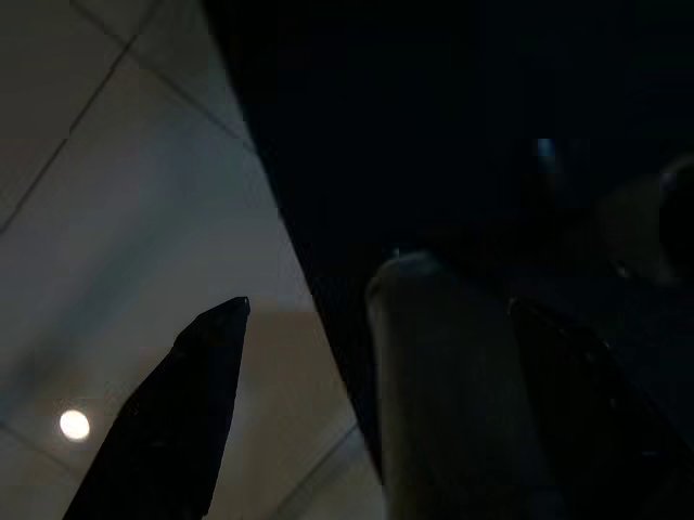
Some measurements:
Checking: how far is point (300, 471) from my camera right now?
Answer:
Roughly 24.8 inches
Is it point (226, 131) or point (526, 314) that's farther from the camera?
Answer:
Point (226, 131)
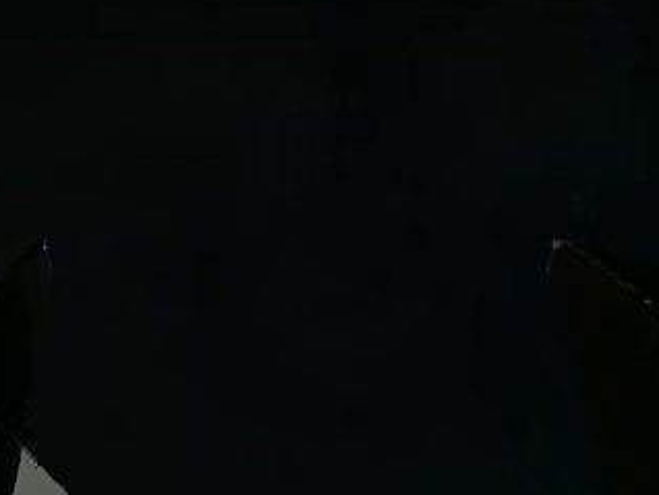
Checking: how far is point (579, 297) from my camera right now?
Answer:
Roughly 4.1 inches
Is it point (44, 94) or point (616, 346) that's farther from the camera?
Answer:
Point (44, 94)
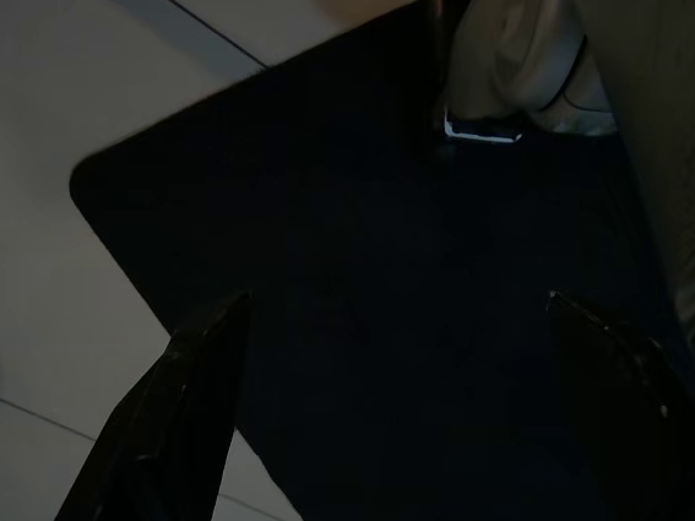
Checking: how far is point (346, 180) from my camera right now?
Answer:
Roughly 18.7 inches
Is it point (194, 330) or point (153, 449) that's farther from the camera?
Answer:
Point (194, 330)
